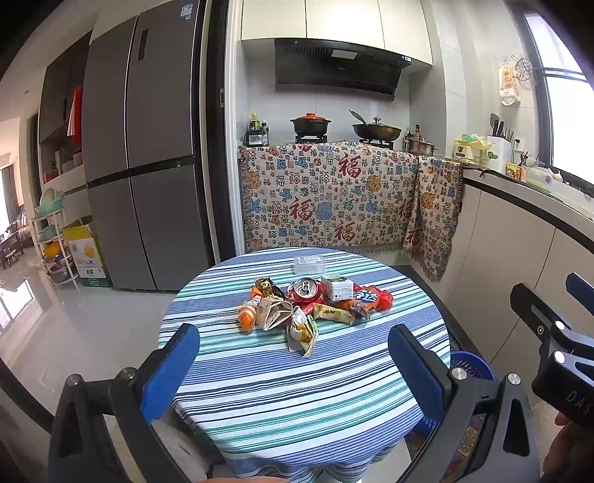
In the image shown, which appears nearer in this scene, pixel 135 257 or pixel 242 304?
pixel 242 304

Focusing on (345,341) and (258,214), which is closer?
(345,341)

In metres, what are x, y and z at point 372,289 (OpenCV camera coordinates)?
(0.178, 0.073, 0.475)

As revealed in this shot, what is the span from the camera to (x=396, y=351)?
3.77 inches

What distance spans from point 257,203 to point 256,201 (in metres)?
0.01

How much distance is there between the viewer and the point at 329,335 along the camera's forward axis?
16.65 inches

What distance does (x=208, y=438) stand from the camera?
0.23 m

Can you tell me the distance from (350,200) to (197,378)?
102.9 centimetres

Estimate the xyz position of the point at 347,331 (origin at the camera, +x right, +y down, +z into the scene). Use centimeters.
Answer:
(11.2, 15.0, 43.0)

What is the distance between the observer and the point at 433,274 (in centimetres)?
102.5

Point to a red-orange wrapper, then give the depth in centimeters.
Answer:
[371,297], 45.5 centimeters

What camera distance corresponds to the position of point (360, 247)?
124.8 cm

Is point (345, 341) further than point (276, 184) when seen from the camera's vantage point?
No

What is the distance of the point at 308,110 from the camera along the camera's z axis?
1336mm

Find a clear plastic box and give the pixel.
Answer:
(310, 264)

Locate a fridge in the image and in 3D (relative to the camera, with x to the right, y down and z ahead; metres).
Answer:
(144,167), at (-0.739, -0.449, 0.907)

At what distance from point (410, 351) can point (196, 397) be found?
340mm

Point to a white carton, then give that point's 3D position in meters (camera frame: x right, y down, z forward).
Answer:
(338, 289), at (0.094, 0.068, 0.450)

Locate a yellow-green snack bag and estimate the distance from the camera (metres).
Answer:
[302,332], 0.375 metres

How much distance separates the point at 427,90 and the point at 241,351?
179.4 centimetres

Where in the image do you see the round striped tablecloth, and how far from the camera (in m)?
(297, 401), 0.294 m

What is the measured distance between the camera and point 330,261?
69.6 centimetres

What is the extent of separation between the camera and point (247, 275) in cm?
61.9
